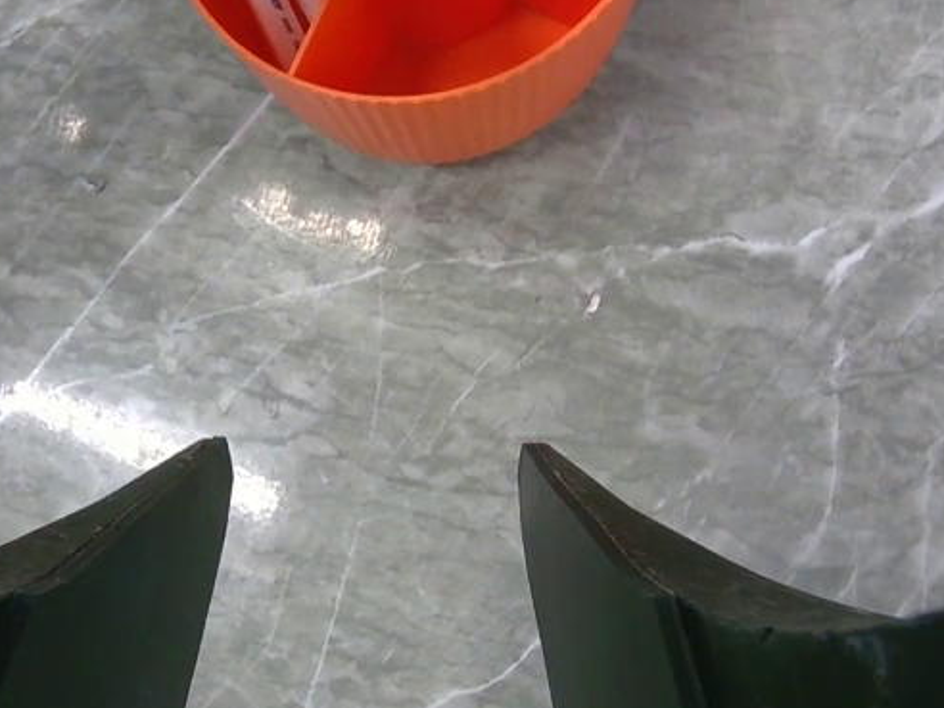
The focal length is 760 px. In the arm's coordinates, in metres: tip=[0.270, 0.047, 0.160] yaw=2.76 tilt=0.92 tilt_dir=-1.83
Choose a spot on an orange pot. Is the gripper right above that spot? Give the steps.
Orange pot: pixel (465, 23)
Going straight down, the gripper lands at: (449, 424)
Offset right in the picture ≈ 0.011 m
Offset up in the picture ≈ 0.139 m
Picture right, in the arm's axes = (cos(yaw), sin(yaw)) = (cos(2.76), sin(2.76)) = (-0.928, 0.372)
Picture up, in the arm's axes = (-sin(yaw), cos(yaw)) = (-0.372, -0.928)
Move = offset right * picture right + offset up * picture up = 0.011 * (-0.928, 0.372) + 0.139 * (-0.372, -0.928) = (-0.062, -0.125) m
Target = tip + move = (0.270, 0.047) + (-0.062, -0.125) = (0.208, -0.078) m
Distance to move = sqrt((-0.062)^2 + (-0.125)^2) = 0.140 m
Lined up (within 0.02 m)? 0.140 >= 0.02, so no
